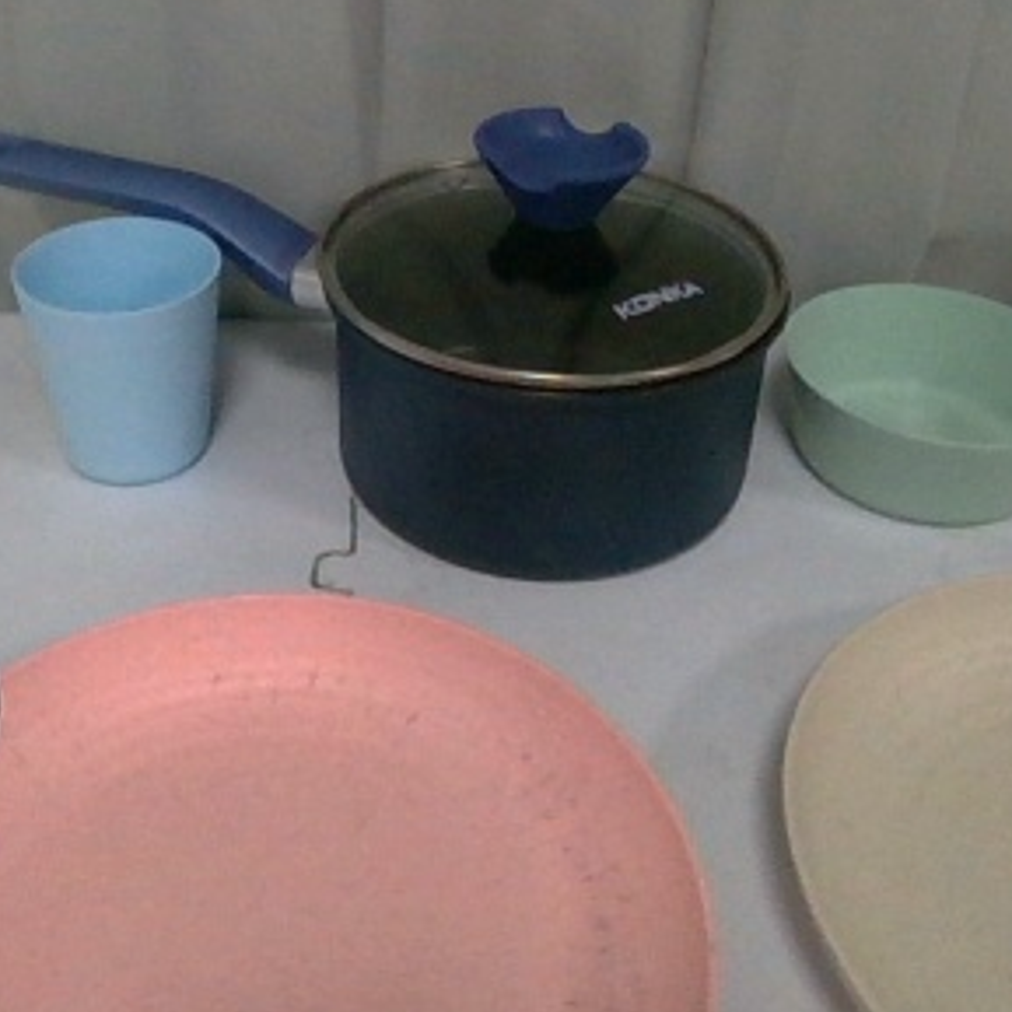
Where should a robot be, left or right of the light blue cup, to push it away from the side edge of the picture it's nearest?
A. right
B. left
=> B
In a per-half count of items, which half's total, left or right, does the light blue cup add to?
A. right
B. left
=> B
